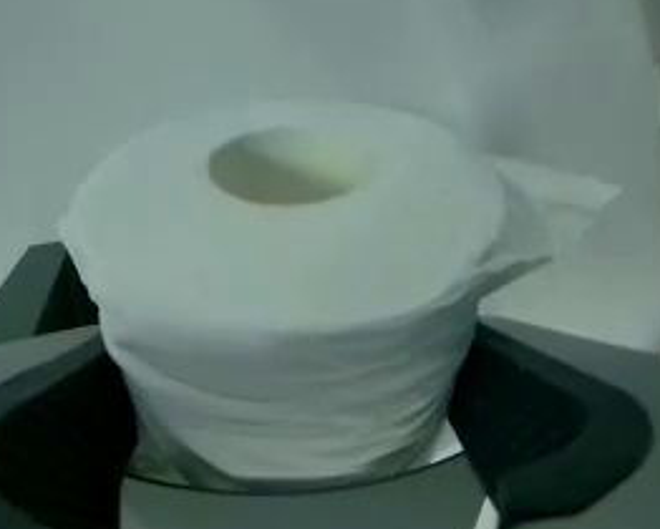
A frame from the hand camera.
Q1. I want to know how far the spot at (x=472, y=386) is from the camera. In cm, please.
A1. 8.3 cm

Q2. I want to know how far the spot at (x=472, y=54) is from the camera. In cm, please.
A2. 21.0 cm

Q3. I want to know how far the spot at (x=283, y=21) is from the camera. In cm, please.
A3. 16.3 cm

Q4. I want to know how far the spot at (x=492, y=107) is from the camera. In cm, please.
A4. 22.5 cm

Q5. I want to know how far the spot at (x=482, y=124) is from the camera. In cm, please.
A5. 22.9 cm

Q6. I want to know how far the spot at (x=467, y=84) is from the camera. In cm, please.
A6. 21.6 cm

